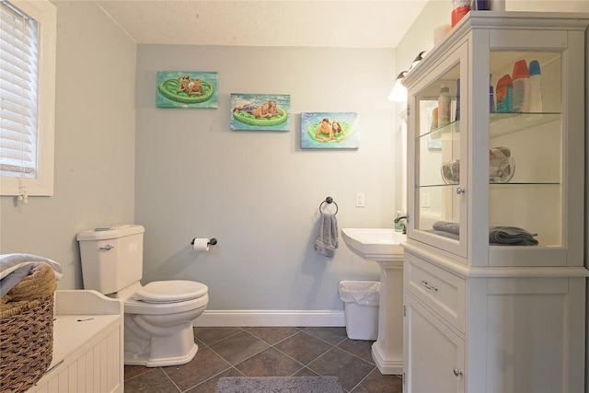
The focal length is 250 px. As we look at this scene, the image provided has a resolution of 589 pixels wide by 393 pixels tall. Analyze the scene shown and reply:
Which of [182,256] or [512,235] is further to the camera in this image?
[182,256]

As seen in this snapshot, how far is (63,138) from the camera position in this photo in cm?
144

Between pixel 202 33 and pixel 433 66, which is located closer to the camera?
pixel 433 66

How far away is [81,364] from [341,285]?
64.0 inches

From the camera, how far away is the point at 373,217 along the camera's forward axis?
2141mm

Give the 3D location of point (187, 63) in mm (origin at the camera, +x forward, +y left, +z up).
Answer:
(2098, 911, 1133)

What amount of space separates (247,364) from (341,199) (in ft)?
4.58

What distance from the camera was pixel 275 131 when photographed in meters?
2.10

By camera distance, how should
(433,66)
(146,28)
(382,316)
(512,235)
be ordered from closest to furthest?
(512,235) → (433,66) → (382,316) → (146,28)

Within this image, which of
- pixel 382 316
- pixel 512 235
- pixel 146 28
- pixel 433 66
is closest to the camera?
pixel 512 235

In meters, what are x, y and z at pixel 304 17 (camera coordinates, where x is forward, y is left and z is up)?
(1.78, -0.07, 1.29)

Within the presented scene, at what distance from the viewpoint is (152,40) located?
2.06m

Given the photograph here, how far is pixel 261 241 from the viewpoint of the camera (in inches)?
84.0

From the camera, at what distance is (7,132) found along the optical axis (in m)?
1.17

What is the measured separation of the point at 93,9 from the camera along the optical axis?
5.44 feet

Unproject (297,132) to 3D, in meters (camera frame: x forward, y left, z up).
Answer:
(2.12, -0.03, 0.55)

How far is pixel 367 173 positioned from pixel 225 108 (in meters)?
1.34

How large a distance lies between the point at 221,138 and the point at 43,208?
1201 mm

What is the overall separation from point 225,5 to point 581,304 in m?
2.32

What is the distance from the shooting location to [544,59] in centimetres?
81

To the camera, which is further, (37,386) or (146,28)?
(146,28)

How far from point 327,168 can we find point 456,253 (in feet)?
4.54

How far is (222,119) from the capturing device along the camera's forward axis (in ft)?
6.89
